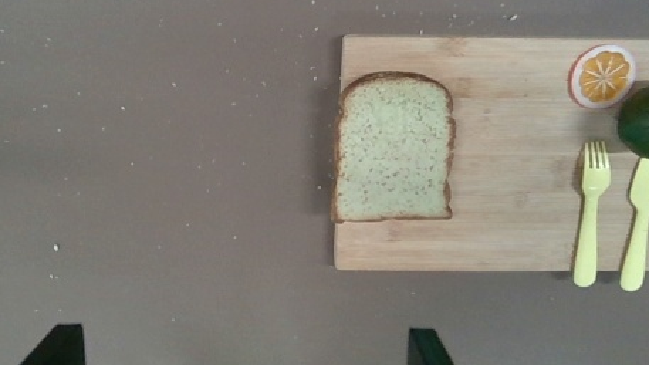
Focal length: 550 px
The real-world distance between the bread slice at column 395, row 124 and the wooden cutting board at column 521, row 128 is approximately 12.2 cm.
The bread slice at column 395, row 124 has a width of 10.6 cm.
